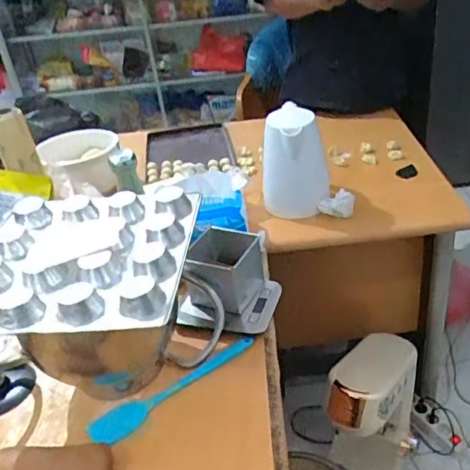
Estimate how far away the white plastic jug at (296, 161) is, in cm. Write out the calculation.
Opposite edges: (291, 101), (291, 220)
Actual size ≈ 25.7 cm
Size in pixels = 220 − 101 = 119 px
Focal length ≈ 520 px
Distance from the camera = focal length × actual size ÷ size in pixels = 520 × 25.7 ÷ 119 = 112.3 cm
